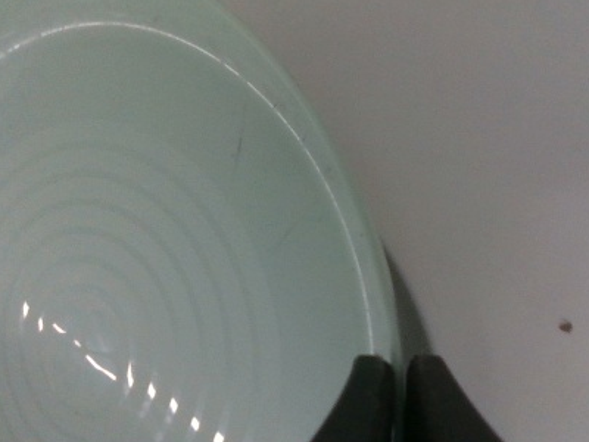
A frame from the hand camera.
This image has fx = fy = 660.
<question>What's the camera depth reading for the green bowl @ x=114, y=258? Give it in cm. Leave out the unit.</question>
<answer>18.8</answer>
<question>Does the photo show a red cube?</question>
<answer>no</answer>
